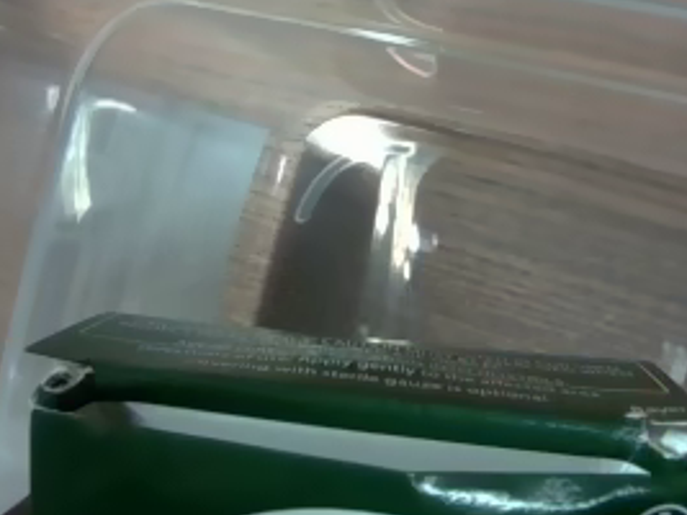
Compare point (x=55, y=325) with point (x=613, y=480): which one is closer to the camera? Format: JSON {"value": "point (x=613, y=480)"}
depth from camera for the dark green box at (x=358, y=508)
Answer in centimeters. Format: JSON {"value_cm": 6.9}
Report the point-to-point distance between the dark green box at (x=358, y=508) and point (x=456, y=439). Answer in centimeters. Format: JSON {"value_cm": 1.0}
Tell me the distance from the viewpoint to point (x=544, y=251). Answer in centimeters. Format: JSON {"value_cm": 16.1}
